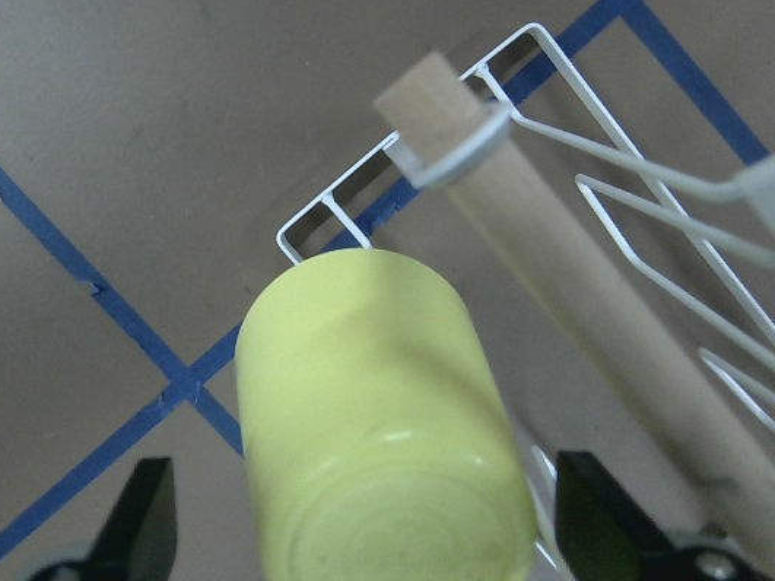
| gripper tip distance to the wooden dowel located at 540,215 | 8.4 cm |
